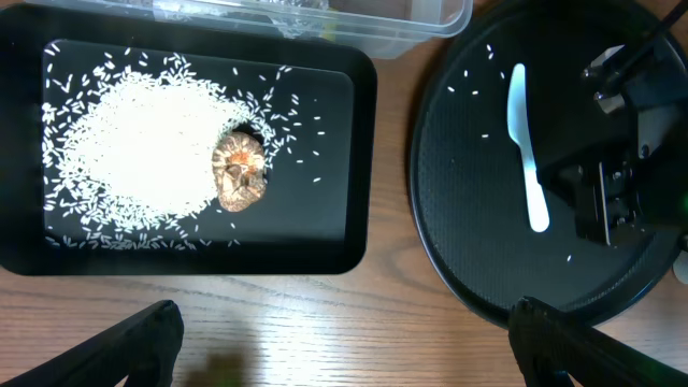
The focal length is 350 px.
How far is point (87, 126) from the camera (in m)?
0.276
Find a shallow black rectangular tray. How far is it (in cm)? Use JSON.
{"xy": [302, 229], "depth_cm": 32.3}
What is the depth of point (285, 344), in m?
0.330
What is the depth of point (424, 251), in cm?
35.2
